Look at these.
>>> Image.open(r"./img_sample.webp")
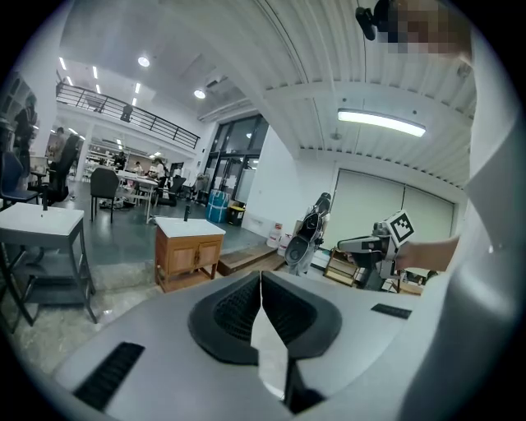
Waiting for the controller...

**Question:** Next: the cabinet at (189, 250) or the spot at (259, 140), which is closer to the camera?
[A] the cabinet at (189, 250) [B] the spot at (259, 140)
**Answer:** A

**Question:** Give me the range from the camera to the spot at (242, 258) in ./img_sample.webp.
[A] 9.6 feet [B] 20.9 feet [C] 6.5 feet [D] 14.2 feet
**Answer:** C

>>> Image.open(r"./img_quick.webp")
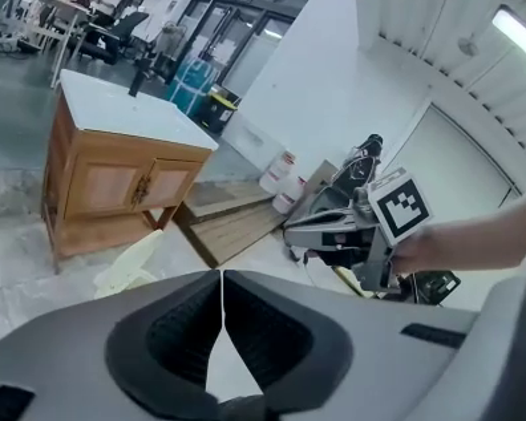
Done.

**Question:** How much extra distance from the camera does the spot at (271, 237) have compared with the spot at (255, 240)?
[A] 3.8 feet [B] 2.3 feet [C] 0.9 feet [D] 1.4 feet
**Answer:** D

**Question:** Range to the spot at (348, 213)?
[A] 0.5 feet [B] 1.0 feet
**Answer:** B

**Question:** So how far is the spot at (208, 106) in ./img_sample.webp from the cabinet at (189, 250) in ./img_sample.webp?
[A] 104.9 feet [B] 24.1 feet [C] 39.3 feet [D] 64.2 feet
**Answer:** B

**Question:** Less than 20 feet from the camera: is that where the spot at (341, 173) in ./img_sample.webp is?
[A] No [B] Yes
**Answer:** B

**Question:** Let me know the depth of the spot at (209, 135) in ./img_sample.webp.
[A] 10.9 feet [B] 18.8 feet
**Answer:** B

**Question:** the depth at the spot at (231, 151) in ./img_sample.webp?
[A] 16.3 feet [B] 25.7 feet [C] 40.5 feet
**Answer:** A

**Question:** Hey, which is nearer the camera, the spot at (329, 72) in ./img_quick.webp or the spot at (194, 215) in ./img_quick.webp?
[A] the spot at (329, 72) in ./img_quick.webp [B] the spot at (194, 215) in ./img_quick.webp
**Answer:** B

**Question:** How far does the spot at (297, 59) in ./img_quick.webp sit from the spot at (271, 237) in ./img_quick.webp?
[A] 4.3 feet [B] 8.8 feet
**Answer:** B

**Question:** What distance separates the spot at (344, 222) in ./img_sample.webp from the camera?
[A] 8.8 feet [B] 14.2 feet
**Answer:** A

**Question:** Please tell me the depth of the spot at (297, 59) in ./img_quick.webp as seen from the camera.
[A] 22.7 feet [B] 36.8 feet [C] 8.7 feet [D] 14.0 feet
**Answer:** C

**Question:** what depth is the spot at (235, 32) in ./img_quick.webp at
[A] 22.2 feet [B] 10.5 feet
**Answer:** B

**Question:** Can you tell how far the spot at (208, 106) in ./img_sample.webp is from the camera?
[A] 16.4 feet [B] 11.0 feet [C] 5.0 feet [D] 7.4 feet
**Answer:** A

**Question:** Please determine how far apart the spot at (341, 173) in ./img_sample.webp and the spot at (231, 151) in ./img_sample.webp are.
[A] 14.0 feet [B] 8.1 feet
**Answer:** A

